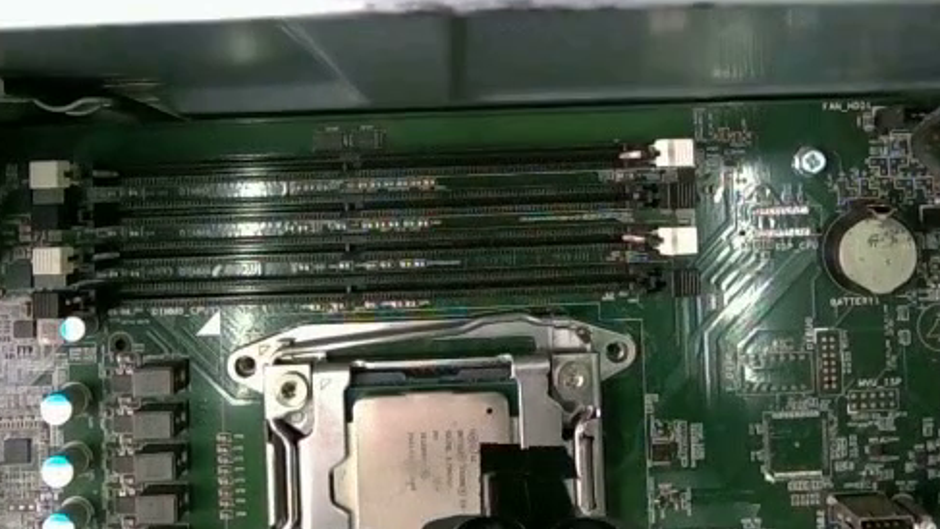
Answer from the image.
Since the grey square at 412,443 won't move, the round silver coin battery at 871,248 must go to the left in the image to meet it.
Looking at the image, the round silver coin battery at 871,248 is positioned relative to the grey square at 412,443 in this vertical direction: up.
